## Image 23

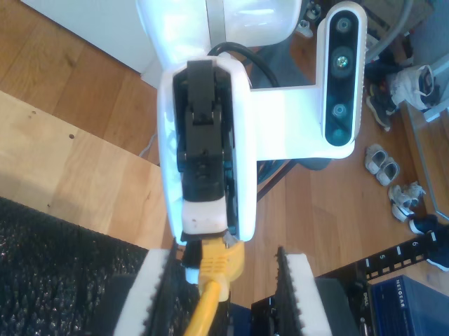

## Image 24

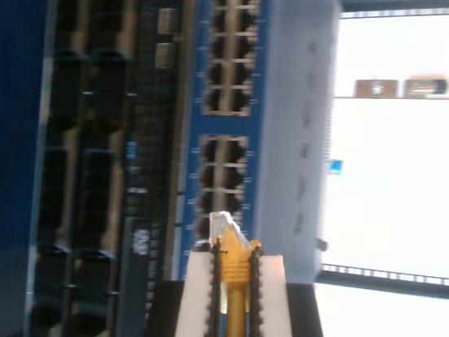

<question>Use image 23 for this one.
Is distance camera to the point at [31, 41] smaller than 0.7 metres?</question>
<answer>No.</answer>
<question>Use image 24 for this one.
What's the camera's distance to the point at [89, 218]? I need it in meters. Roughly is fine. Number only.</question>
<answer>0.3</answer>
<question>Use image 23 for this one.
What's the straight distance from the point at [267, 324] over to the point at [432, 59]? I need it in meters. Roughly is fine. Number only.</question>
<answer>3.4</answer>
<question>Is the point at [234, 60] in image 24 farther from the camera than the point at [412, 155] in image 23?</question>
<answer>No.</answer>
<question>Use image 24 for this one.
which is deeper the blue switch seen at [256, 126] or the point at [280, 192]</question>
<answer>point at [280, 192]</answer>
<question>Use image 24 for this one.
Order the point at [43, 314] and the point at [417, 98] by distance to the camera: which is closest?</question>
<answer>point at [43, 314]</answer>
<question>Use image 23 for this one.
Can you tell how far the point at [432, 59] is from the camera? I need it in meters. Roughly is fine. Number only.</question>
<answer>3.4</answer>
